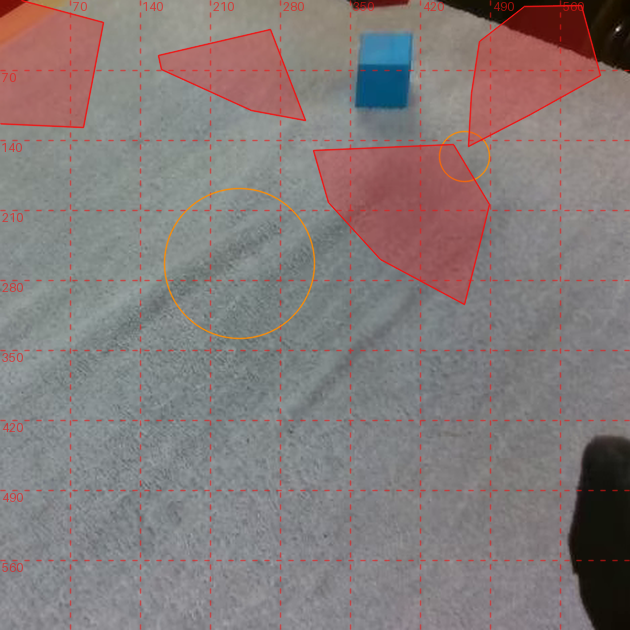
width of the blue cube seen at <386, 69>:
3.9 cm
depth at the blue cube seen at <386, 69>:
60.7 cm
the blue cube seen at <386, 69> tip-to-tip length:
5.5 cm
